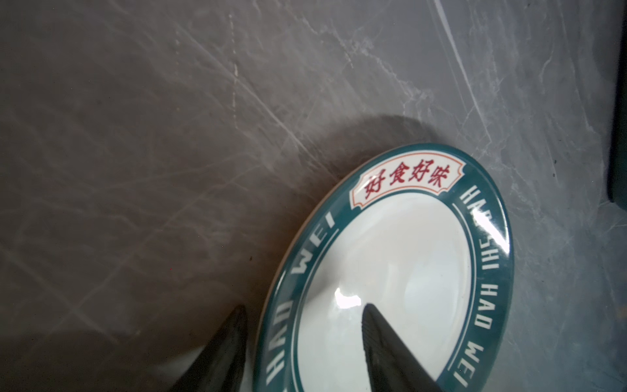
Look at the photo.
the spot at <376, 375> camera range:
8.0 cm
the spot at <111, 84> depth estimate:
7.3 cm
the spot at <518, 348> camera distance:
21.2 cm
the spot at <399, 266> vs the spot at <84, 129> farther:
The spot at <399, 266>
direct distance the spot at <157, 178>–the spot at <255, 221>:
4.0 cm
